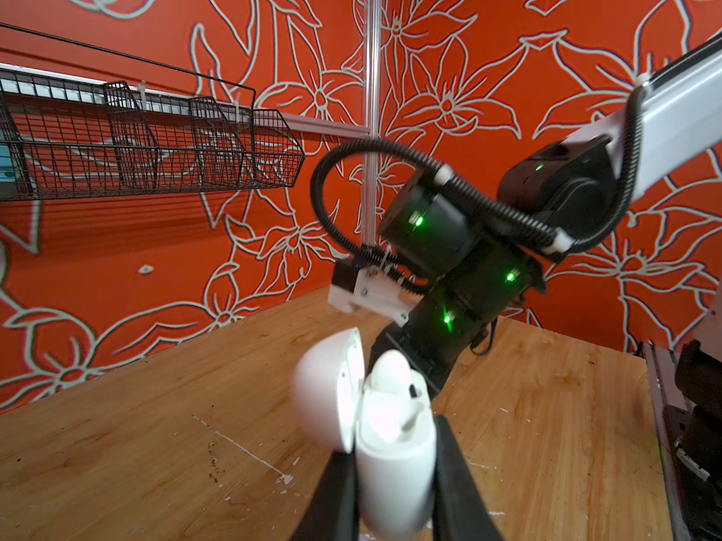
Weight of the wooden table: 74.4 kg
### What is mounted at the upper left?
A black wire basket

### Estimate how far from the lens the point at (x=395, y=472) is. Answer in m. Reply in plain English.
The camera sees the point at (x=395, y=472) at a depth of 0.069 m.

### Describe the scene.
A wooden table stands against bright red walls covered in white-outlined flower drawings. A robot arm with black joints, green lights and a ribbed black cable reaches in from the right, and a wire basket hangs on the left wall. In the foreground, a glossy white rounded object is near the dark fingers of a gripper.

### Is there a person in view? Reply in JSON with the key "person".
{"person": false}

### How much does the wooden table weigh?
74.4 kg

